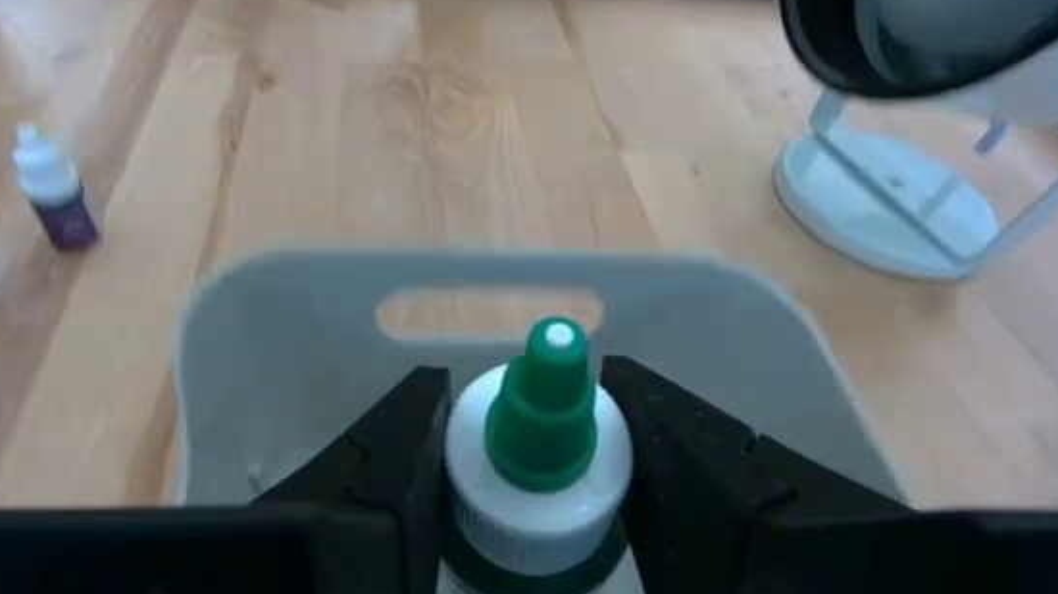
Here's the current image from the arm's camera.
(1) How much length does the purple bottle at pixel (50,183) have?
Solution: 4.9 cm
(2) How wide is the purple bottle at pixel (50,183), for grasping purposes?
Solution: 1.7 cm
